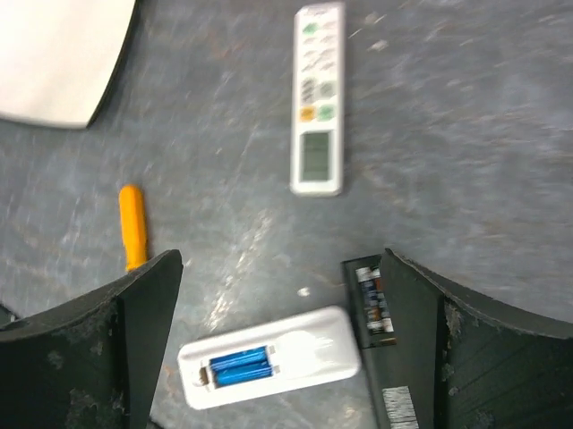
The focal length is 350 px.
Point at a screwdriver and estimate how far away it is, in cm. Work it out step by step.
Pixel: (132, 212)
Edge pixels: (122, 228), (145, 226)
Apparent size = √((145 − 122)² + (228 − 226)²) = 23 px
Physical size ≈ 1.9 cm
Depth = focal length × physical size ÷ apparent size = 350 × 1.9 ÷ 23 = 28.9 cm
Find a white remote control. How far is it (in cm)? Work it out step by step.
Pixel: (317, 147)
Edge pixels: (292, 98), (343, 98)
Apparent size = 343 − 292 = 51 px
Physical size ≈ 3.8 cm
Depth = focal length × physical size ÷ apparent size = 350 × 3.8 ÷ 51 = 26.1 cm
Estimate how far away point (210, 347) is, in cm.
25.8
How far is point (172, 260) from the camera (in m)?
0.138
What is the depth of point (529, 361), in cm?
6.0
